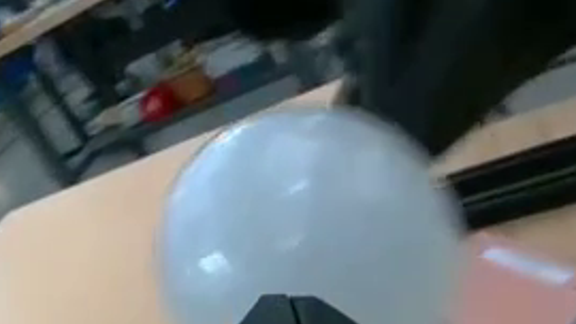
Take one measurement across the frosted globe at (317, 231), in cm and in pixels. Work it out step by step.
True span ≈ 5.9 cm
Endpoints: (161, 228), (461, 235)
Span in the image = sqrt((461 - 161)^2 + (235 - 228)^2) = 300 px
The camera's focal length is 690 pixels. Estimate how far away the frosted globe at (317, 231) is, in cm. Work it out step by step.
Distance = focal length * true span / span in the image = 690 * 5.9 / 300 = 13.6 cm
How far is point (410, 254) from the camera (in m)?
0.123
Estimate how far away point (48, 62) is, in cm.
330.5
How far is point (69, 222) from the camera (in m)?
1.101
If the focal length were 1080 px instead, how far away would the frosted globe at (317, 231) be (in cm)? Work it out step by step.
Distance = focal length * true span / span in the image = 1080 * 5.9 / 300 = 21.2 cm
